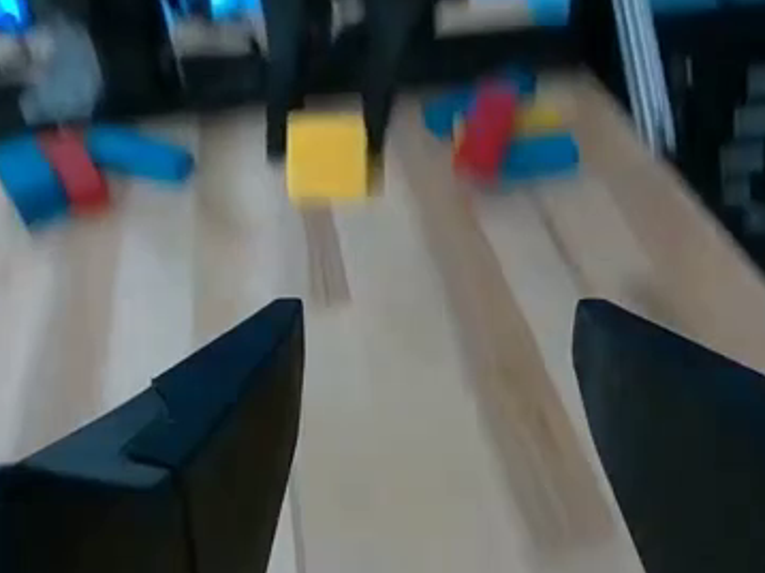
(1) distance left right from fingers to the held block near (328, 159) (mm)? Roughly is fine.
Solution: 29 mm left
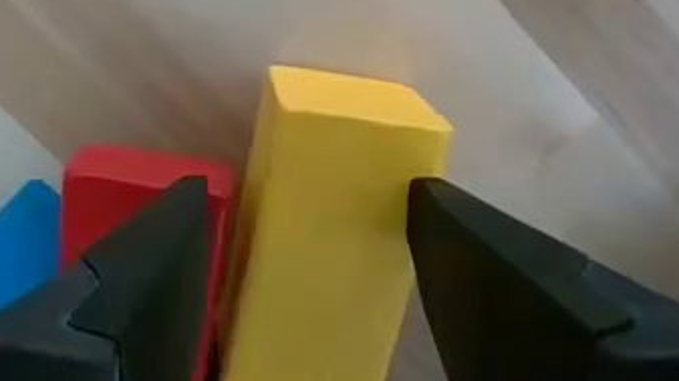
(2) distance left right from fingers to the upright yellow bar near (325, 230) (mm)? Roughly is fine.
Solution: 2 mm right
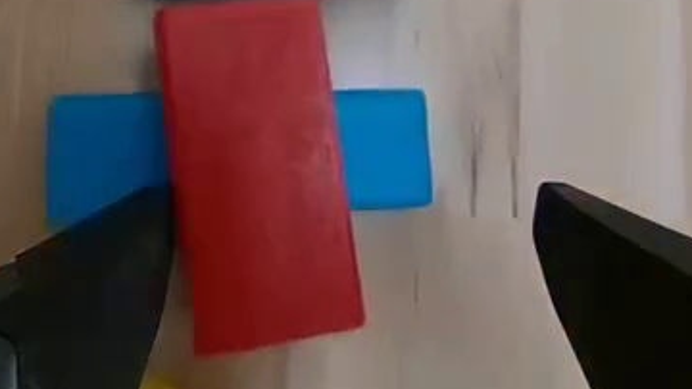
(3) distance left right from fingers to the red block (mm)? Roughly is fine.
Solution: 17 mm left
